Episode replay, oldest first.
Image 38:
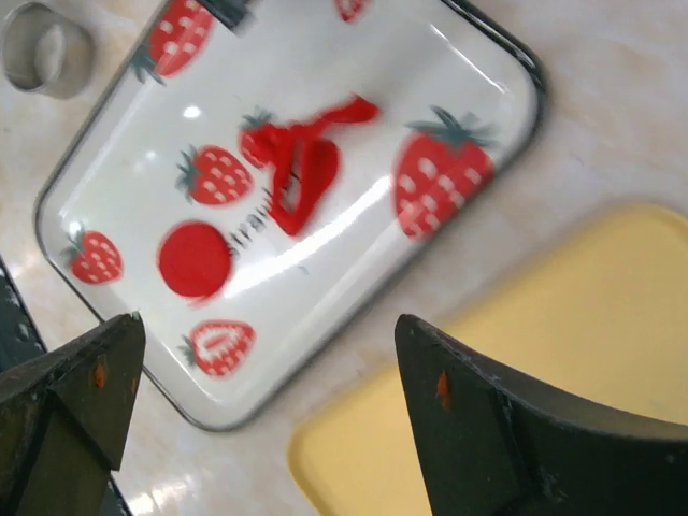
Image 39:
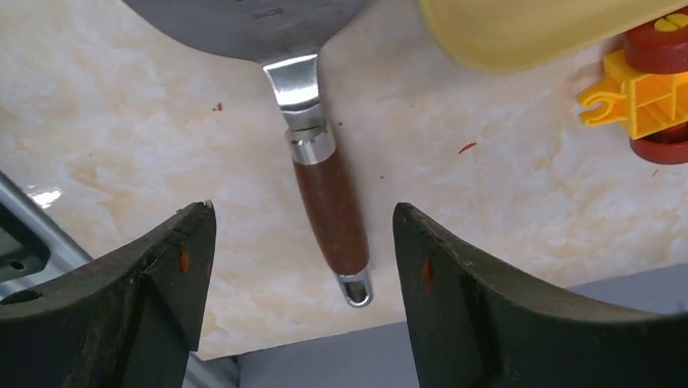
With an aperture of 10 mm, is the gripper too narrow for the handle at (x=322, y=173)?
Yes
